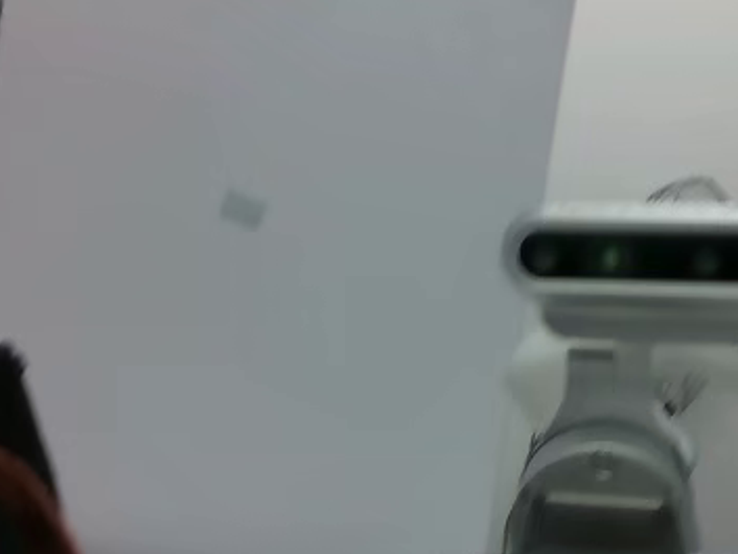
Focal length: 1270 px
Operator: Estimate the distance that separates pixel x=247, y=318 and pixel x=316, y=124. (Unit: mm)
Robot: Straight line: 144 mm.
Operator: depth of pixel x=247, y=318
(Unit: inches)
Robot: That's 35.2 in.
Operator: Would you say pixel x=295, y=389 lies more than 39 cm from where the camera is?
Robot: yep
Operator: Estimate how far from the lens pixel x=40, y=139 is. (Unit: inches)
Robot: Depth: 36.1 in.
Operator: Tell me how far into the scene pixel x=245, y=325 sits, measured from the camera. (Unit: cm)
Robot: It's roughly 89.6 cm from the lens.
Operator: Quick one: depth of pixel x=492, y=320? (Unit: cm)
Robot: Pixel x=492, y=320 sits about 86.4 cm away.
